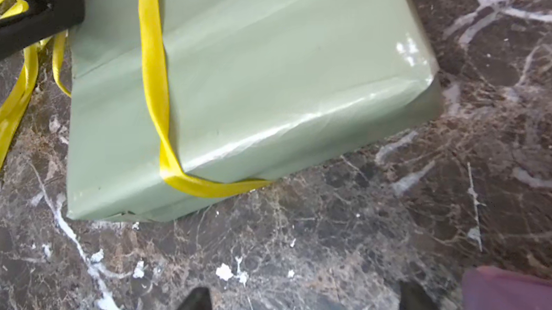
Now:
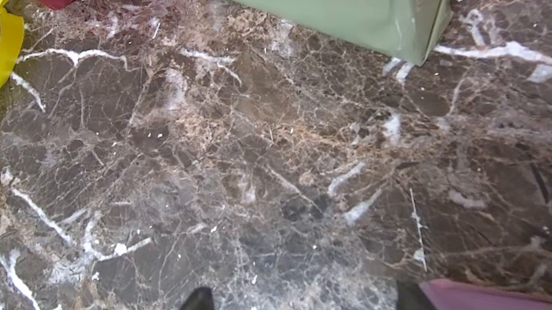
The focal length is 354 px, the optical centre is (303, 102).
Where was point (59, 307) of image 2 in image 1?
[100, 251]
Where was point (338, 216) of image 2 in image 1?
[385, 186]
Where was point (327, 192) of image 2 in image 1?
[374, 160]
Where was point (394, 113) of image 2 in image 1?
[454, 80]
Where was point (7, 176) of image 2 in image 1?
[55, 124]
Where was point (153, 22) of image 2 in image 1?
out of view
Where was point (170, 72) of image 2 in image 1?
hidden
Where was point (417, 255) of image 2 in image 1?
[472, 233]
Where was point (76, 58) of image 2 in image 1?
hidden
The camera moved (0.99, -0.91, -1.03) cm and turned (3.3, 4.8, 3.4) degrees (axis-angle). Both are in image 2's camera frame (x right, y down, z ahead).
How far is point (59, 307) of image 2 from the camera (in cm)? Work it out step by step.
Match in image 1: (100, 251)
Lens distortion: small, but non-square pixels can throw off triangulation
Depth by eye ~ 22.8 cm
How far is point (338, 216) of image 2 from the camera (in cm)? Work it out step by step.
Match in image 1: (385, 186)
Lens distortion: small, but non-square pixels can throw off triangulation
Depth by eye ~ 18.3 cm
